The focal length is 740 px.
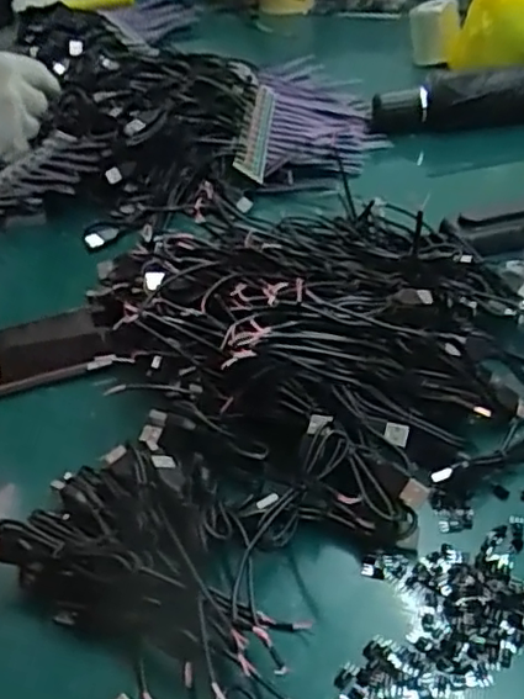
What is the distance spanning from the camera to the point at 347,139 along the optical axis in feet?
2.627

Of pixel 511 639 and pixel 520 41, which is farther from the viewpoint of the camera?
pixel 520 41

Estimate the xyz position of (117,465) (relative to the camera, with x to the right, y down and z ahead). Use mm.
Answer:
(-79, 64, 403)

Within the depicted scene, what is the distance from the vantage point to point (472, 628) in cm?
33.1

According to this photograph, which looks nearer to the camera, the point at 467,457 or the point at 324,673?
the point at 324,673

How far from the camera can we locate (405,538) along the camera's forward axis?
0.371 metres

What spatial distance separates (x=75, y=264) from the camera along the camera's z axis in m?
0.715

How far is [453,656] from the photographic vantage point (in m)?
0.321

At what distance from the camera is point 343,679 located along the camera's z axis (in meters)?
0.316

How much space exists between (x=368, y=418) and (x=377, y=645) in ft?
0.415

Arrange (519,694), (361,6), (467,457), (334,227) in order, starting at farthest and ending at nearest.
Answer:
(361,6), (334,227), (467,457), (519,694)

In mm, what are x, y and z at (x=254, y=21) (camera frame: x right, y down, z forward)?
(-10, -507, 1230)

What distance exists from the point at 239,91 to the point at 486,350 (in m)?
0.454

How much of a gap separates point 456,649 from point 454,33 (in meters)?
0.808

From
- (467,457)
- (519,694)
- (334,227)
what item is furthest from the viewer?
(334,227)

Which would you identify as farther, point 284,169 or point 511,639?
point 284,169

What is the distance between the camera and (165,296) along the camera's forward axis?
1.550 ft

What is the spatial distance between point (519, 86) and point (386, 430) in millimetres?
532

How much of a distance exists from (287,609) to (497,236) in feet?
1.253

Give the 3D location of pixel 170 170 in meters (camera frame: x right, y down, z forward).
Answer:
(-0.085, -0.165, 0.723)

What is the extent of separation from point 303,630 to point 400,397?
14.8 cm

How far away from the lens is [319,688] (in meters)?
0.314

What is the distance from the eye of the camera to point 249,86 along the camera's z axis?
2.667 feet
